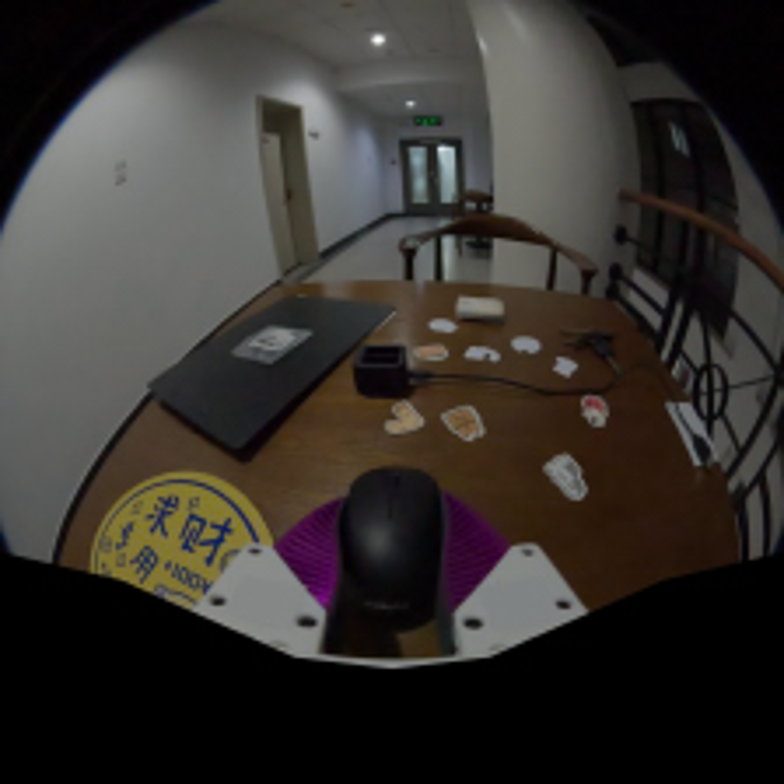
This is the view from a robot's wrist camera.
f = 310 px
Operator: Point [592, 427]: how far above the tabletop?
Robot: about 0.0 cm
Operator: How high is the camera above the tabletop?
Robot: about 19.2 cm
